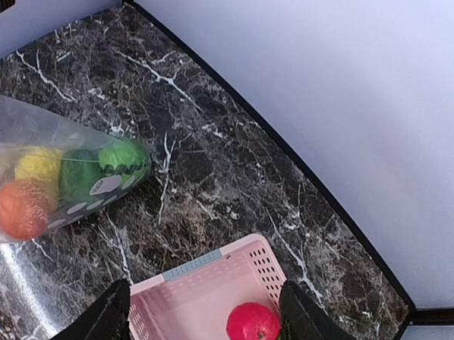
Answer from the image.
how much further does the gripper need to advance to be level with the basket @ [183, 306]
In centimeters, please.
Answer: About 16.2 centimeters.
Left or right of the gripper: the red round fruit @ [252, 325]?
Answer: Right.
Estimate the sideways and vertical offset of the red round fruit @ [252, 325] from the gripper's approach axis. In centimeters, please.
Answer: Right 6.4 centimeters and down 23.5 centimeters.
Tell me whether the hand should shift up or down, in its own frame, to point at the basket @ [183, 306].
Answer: Down.
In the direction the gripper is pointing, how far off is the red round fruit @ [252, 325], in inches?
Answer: About 4.4 inches.
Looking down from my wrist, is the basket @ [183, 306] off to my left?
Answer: Yes.
